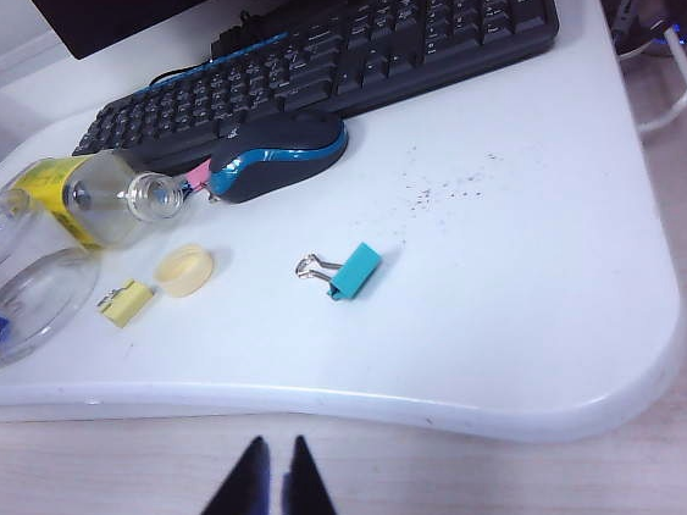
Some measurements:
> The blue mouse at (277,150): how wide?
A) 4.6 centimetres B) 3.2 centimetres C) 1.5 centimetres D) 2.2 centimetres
A
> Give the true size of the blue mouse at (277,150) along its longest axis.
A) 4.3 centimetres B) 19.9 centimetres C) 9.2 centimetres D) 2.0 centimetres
C
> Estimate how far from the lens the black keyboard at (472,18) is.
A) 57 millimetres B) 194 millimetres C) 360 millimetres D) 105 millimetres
C
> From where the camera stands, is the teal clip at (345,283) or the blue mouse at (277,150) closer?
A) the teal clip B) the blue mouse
A
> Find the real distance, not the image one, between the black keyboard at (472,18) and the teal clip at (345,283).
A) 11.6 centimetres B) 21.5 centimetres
B
